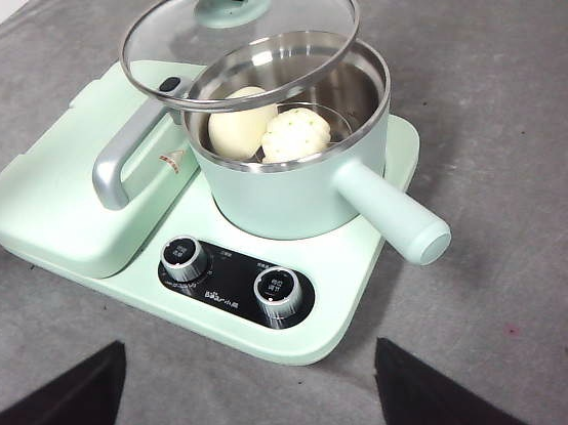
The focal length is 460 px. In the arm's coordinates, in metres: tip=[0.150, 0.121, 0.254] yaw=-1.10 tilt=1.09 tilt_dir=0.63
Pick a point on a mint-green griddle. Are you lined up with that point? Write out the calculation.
Mint-green griddle: at (42, 209)
Spot straight below the gripper: below the image
Gap right in the image ≈ -0.223 m
Gap up in the image ≈ 0.227 m
Image right, in the arm's axes = (cos(yaw), sin(yaw)) = (cos(-1.10), sin(-1.10)) = (0.454, -0.891)
Image up, in the arm's axes = (-sin(yaw), cos(yaw)) = (0.891, 0.454)
Move = gap right × image right + gap up × image up = -0.223 × (0.454, -0.891) + 0.227 × (0.891, 0.454) = (0.101, 0.302) m
Target = tip + move = (0.150, 0.121) + (0.101, 0.302) = (0.251, 0.423) m
Distance to move = √(0.101² + 0.302²) = 0.318 m
Lined up (within 0.02 m)? 0.318 ≥ 0.02, so no
